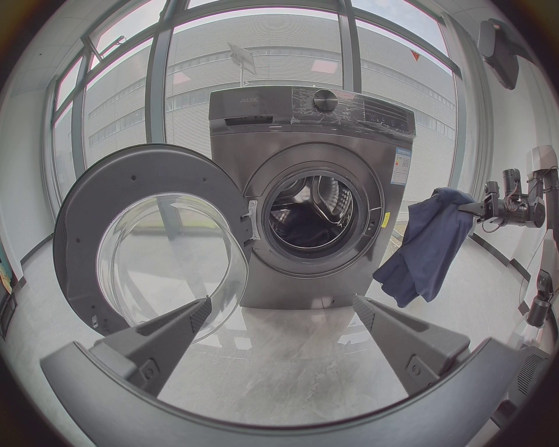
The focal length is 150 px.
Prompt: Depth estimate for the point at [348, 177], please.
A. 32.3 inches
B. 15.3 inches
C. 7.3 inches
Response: B

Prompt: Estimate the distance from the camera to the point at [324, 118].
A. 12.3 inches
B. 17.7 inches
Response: A

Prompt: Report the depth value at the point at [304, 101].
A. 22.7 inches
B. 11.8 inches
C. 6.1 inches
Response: B

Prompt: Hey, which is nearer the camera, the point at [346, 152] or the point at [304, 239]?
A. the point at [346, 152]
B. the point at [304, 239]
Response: A

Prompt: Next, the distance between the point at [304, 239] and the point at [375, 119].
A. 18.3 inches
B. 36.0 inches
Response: A

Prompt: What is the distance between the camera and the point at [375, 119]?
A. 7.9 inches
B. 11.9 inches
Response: B

